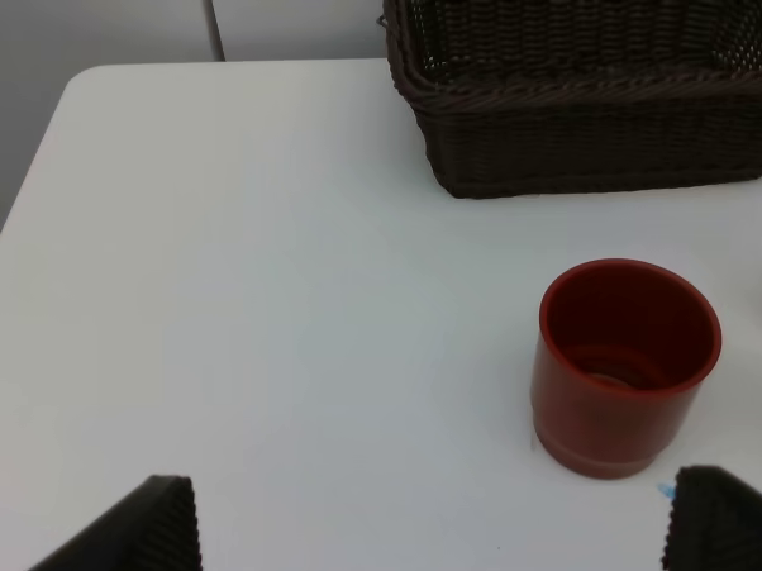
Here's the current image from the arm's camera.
(1) distance camera the red cup @ (x=628, y=367)
Solution: Looks like 17.4 in.
(2) Give the horizontal offset in the image from the fingertips to the red cup @ (x=628, y=367).
Solution: About 4.8 in right.
(3) How far are the gripper fingertips from the dark olive basket @ (x=608, y=114)?
Solution: The fingertips are 16.6 in from the dark olive basket @ (x=608, y=114).
